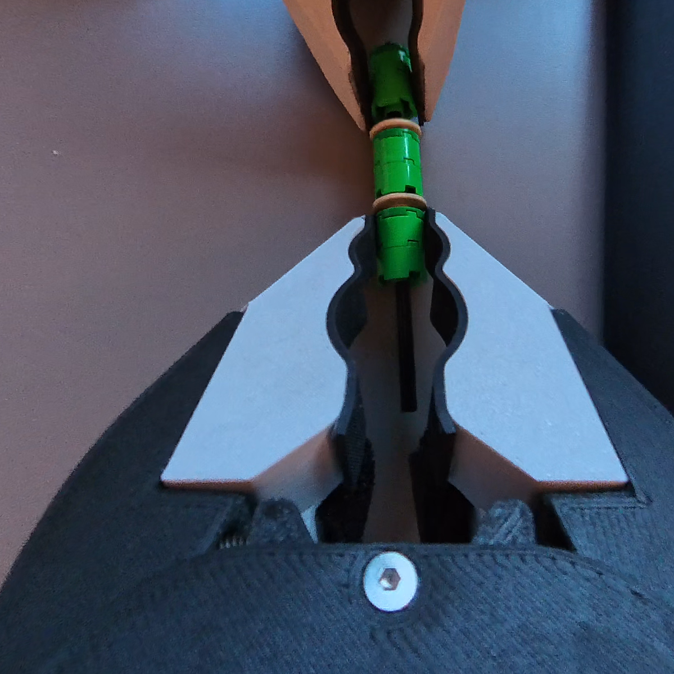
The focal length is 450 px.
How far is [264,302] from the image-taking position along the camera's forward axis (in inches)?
4.02

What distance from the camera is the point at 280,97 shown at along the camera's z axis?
6.25 inches

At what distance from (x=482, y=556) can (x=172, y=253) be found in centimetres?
13.4

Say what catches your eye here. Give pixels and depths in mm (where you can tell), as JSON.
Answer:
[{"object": "tan ring", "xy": [379, 127]}, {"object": "green rod", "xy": [394, 171], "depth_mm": 136}, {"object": "thin black axle", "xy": [406, 345], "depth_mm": 138}, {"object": "pale table", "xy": [98, 194], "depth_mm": 159}]

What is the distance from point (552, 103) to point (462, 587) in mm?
166

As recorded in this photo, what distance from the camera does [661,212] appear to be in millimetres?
125

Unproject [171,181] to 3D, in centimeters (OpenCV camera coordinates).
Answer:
(-5.5, -5.5, 15.8)

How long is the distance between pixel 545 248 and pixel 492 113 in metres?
0.06

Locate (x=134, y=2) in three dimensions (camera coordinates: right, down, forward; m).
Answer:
(-0.076, -0.127, 0.166)

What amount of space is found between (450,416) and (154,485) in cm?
4.4

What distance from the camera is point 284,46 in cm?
16.1

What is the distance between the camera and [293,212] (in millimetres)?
154

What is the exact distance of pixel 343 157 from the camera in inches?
6.09

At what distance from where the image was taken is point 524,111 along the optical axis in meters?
0.15

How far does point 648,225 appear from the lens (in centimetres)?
12.7
